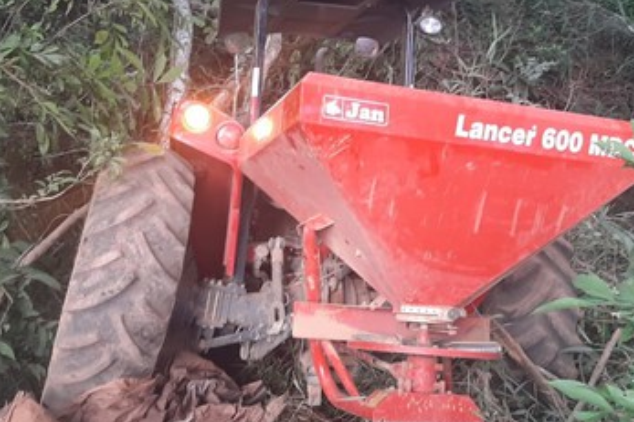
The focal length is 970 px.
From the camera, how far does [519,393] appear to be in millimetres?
3232

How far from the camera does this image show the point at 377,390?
9.60ft

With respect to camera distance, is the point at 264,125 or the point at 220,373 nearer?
the point at 264,125

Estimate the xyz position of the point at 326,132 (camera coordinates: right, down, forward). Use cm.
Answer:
(2, -18, 222)

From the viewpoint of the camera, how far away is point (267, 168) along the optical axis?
275 centimetres

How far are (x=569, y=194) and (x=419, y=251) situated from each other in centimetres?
40

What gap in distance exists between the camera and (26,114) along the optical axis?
3.68 metres

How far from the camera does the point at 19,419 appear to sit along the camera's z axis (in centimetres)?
256

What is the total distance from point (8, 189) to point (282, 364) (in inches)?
49.7

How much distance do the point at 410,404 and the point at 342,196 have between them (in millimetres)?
608

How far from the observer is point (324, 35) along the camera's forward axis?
371 cm

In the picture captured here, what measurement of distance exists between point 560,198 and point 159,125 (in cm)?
207

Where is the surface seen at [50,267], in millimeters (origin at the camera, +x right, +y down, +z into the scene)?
(-1044, 220, 3836)

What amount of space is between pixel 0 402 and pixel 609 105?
423cm

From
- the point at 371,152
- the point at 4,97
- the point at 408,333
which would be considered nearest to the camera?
the point at 371,152

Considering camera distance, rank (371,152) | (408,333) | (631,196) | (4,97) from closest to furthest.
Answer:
(371,152), (408,333), (4,97), (631,196)

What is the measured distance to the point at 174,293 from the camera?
304 centimetres

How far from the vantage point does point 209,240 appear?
3607 millimetres

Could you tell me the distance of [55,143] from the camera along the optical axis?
3.71 m

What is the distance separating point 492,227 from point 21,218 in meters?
2.29

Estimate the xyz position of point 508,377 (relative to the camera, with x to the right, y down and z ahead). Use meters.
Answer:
(0.64, 0.55, 3.24)

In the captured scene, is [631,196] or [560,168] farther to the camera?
[631,196]

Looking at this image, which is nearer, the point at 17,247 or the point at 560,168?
the point at 560,168
